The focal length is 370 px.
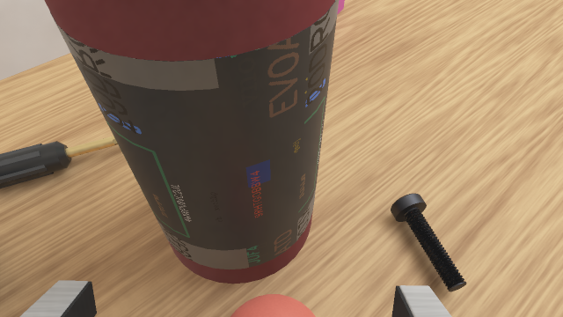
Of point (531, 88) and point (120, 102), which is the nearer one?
point (120, 102)

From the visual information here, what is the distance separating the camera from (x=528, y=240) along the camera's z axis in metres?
0.168

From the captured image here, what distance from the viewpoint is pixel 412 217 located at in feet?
0.536

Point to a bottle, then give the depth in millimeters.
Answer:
(214, 117), 81 millimeters

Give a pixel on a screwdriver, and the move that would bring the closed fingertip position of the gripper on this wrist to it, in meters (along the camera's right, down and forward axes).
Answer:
[43, 159], offset (-0.105, -0.043, 0.068)

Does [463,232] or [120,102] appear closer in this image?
[120,102]

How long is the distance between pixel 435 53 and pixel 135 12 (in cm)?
24.2

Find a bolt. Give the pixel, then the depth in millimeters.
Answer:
(428, 240), 157 millimeters

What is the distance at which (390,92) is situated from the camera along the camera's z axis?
23.2 centimetres

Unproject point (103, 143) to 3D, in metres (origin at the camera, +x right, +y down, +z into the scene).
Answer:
(-0.093, -0.008, 0.193)

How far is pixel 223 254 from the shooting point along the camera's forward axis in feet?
0.439

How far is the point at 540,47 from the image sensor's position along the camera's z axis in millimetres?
263

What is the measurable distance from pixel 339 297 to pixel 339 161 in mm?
72

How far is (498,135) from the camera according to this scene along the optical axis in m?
0.209

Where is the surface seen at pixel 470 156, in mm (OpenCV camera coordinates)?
(102, -1, 200)

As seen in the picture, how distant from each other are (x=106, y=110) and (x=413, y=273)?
135 mm

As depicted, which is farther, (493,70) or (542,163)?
(493,70)

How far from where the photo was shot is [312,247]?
16.6 centimetres

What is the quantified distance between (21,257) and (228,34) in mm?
157

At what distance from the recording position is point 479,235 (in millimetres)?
170
